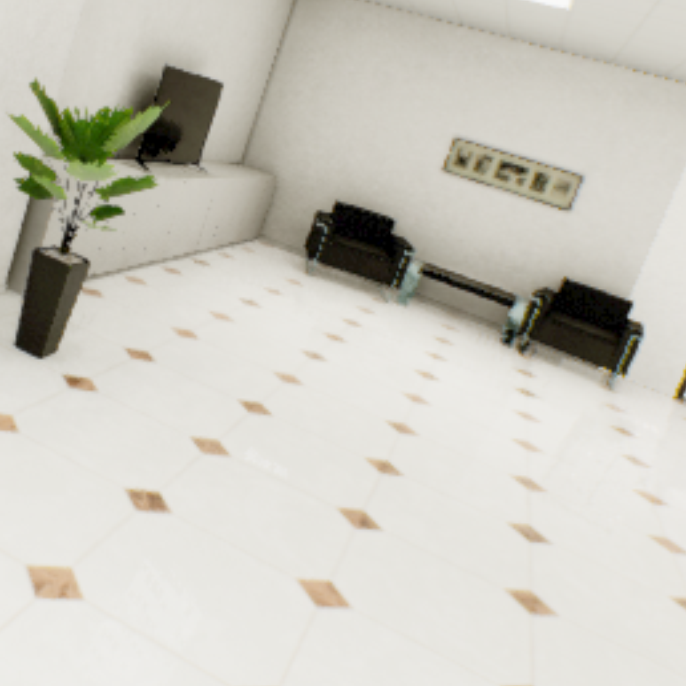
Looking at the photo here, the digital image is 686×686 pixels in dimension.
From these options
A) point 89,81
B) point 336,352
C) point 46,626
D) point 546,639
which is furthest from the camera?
point 336,352

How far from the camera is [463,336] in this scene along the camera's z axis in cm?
901

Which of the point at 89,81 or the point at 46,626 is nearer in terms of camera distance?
the point at 46,626

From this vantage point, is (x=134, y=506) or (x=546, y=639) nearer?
(x=134, y=506)

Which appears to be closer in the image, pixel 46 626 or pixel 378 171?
pixel 46 626

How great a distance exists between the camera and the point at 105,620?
2.68 meters

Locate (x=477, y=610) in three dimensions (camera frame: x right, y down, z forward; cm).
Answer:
(47, 102, 376)

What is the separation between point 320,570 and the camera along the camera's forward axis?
353 centimetres

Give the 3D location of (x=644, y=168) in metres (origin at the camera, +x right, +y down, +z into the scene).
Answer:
(2.95, -1.85, 9.42)

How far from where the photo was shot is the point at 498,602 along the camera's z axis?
3.91 m

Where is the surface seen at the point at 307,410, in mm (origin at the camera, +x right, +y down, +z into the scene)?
(-253, 374, 5188)

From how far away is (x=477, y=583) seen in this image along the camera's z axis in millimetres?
3984

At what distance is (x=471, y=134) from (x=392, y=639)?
7269mm

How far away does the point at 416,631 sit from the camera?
3.41 m

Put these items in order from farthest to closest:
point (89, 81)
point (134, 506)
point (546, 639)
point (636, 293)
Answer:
1. point (636, 293)
2. point (89, 81)
3. point (546, 639)
4. point (134, 506)

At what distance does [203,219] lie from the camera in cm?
795

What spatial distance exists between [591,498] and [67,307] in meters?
3.30

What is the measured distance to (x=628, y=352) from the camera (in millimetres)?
8881

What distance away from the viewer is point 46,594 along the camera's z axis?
2664 mm

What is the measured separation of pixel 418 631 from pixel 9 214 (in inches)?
124

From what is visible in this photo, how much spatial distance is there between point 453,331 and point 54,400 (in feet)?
18.6

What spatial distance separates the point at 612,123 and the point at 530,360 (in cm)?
263

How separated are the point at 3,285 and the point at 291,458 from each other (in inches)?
83.7
